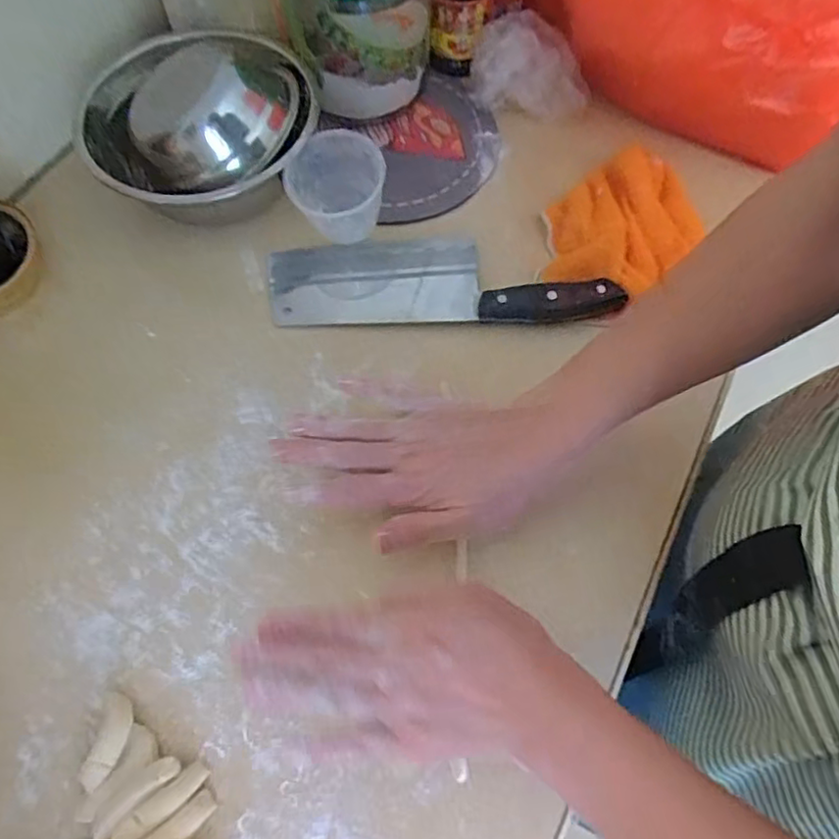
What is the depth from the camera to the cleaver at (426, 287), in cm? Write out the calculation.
Edge pixels: (267, 289), (619, 284)
True span across the view ≈ 27.4 cm
Span in pixels = √((619 − 267)² + (289 − 284)²) = 352 px
Focal length ≈ 630 px
Distance from the camera = focal length × true span ÷ span in pixels = 630 × 27.4 ÷ 352 = 49.0 cm
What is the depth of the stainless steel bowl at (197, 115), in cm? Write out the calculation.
Edge pixels: (76, 127), (314, 127)
True span across the view ≈ 19.6 cm
Span in pixels = 314 − 76 = 238 px
Distance from the camera = focal length × true span ÷ span in pixels = 630 × 19.6 ÷ 238 = 51.9 cm
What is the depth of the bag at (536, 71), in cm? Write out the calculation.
Edge pixels: (471, 86), (587, 86)
True span across the view ≈ 10.4 cm
Span in pixels = 587 − 471 = 116 px
Distance from the camera = focal length × true span ÷ span in pixels = 630 × 10.4 ÷ 116 = 56.5 cm
